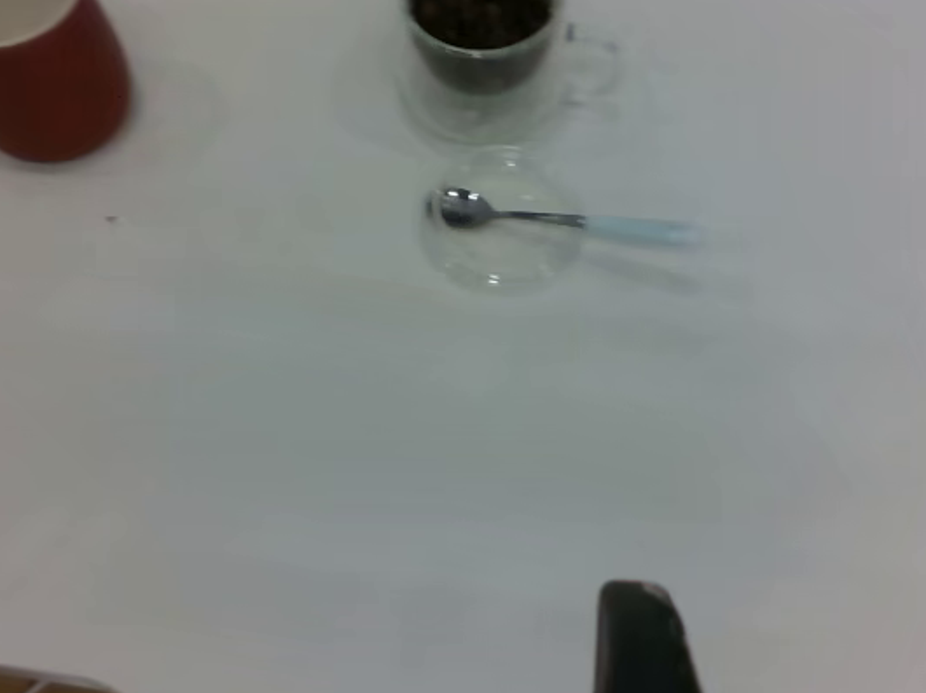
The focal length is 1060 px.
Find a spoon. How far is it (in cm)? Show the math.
Position in the image: (463, 208)
Edge pixels: (440, 206), (694, 228)
Size in the image = √((694 − 440)² + (228 − 206)²) = 255 px
Actual size ≈ 13.7 cm
Depth = focal length × actual size / size in the image = 1060 × 13.7 / 255 = 56.9 cm
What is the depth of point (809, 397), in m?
0.521
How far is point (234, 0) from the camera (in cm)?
65.8
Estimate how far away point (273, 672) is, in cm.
46.5
